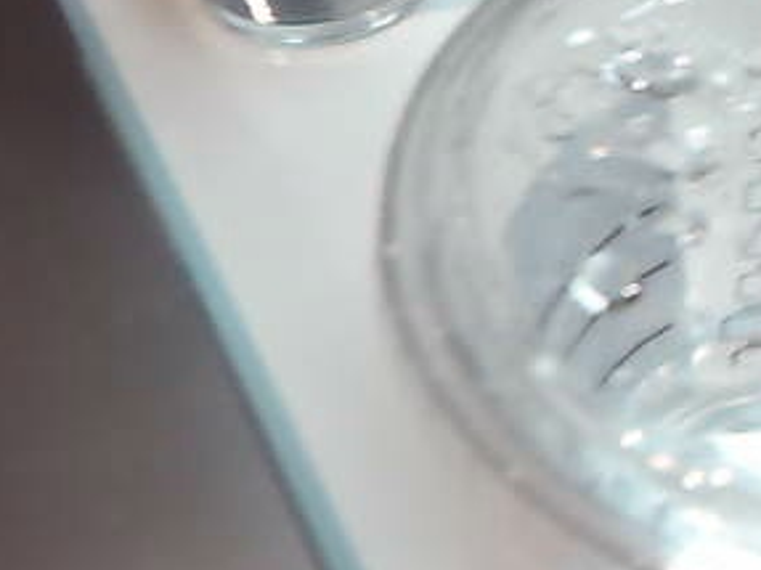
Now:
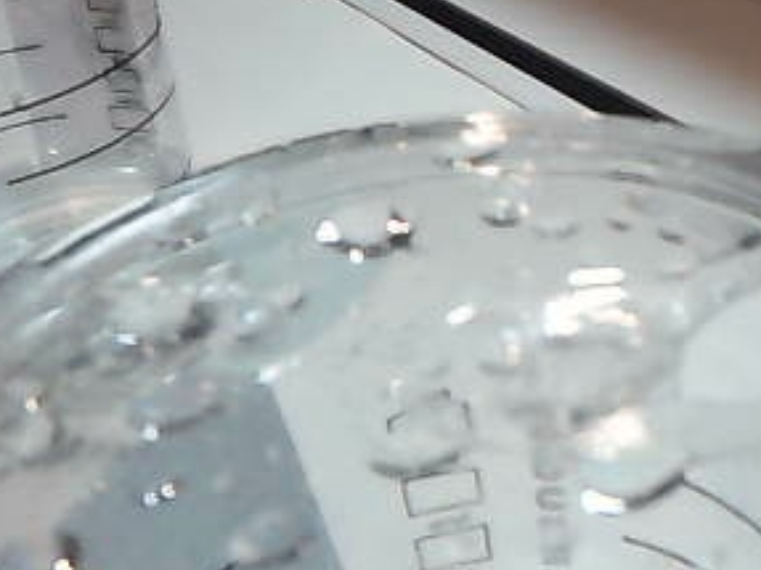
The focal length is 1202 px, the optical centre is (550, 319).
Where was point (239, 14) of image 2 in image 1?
out of view
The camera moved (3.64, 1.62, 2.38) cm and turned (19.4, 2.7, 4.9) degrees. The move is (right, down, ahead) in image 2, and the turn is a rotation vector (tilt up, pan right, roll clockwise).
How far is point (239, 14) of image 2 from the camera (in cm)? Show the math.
Same point in image 1: out of view, so can't triangulate
Depth ≈ 47.8 cm
